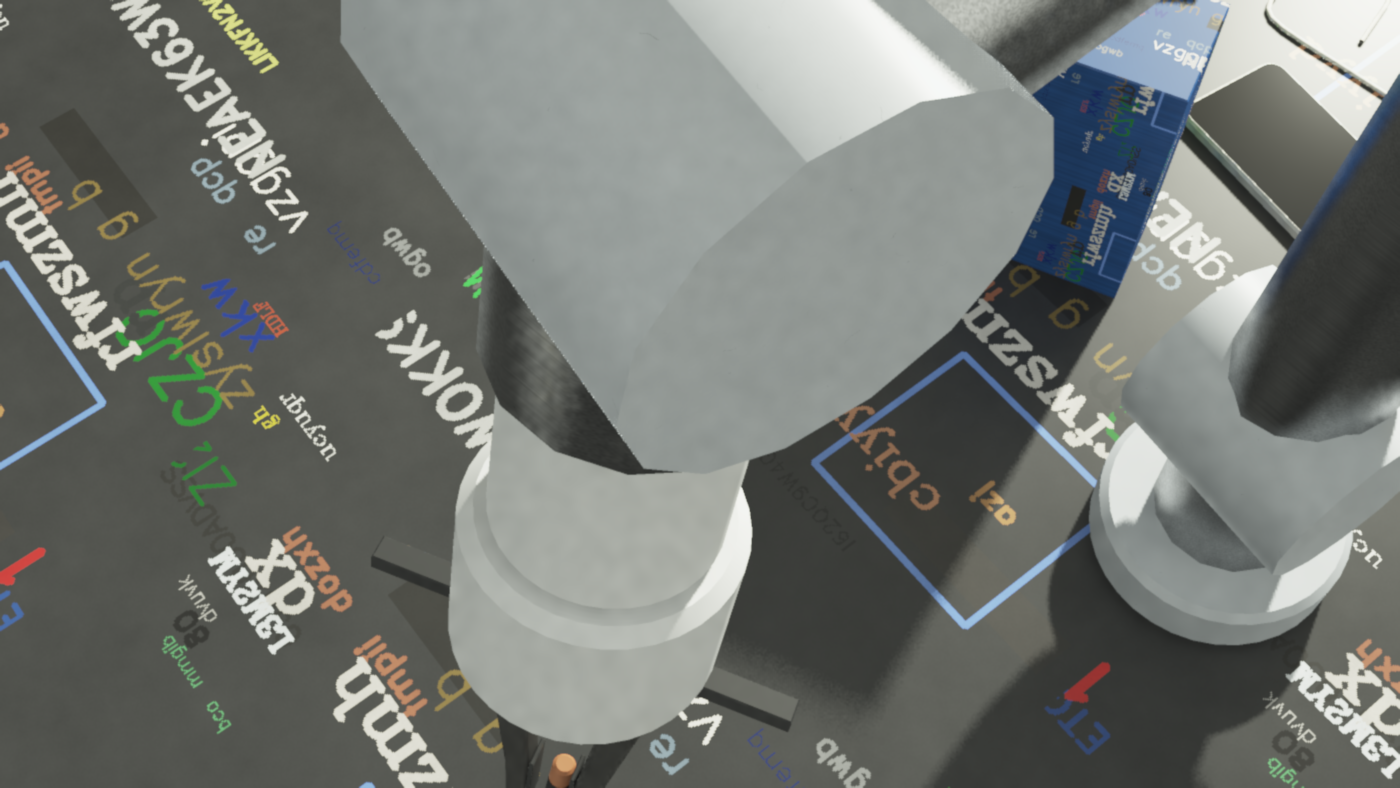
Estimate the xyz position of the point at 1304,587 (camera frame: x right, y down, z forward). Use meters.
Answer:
(0.293, 0.094, 0.802)

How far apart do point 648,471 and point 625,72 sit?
105 millimetres

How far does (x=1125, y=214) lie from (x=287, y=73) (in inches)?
20.04

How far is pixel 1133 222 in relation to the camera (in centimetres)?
86.4

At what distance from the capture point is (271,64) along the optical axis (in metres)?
1.019

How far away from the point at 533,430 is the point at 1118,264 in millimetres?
613

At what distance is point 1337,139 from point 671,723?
0.520 metres

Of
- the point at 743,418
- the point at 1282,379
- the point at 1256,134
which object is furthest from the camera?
the point at 1256,134

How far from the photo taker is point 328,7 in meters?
1.041

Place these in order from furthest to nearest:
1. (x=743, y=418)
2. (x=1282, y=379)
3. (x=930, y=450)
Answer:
(x=930, y=450) → (x=1282, y=379) → (x=743, y=418)

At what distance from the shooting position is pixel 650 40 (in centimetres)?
26.7

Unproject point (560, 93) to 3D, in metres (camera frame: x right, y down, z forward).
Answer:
(-0.023, -0.049, 0.273)

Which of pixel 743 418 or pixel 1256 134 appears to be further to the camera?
pixel 1256 134

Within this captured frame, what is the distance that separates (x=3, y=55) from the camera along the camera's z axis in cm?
102.5

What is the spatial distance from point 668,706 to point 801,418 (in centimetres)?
14.1

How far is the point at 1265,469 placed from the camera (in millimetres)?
705

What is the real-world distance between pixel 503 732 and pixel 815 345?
0.258 m

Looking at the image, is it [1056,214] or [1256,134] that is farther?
[1256,134]

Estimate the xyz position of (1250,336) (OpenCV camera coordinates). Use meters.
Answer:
(0.231, -0.024, 0.695)

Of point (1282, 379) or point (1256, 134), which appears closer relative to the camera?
point (1282, 379)

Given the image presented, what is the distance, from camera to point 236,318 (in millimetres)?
928

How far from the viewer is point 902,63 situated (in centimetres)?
26.3

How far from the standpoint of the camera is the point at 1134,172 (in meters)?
0.833
